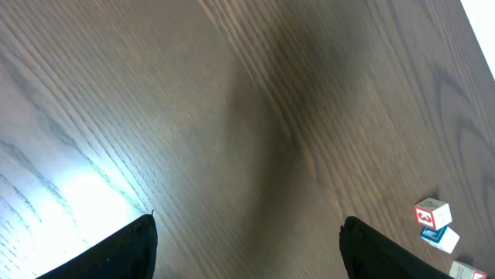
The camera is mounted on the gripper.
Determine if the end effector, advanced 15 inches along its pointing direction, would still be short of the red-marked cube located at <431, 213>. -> nope
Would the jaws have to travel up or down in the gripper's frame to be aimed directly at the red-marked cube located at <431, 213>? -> down
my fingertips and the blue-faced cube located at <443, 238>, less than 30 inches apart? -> yep
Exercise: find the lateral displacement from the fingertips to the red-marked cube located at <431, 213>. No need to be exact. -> right: 26 centimetres
